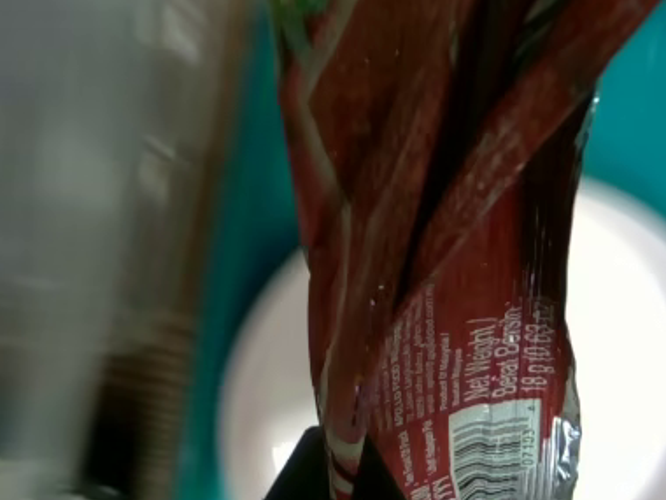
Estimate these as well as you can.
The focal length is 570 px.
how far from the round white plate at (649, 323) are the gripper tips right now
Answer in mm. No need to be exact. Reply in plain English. The gap is 153 millimetres.
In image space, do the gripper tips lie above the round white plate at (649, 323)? No.
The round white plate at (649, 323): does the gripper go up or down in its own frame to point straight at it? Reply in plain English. Move down.
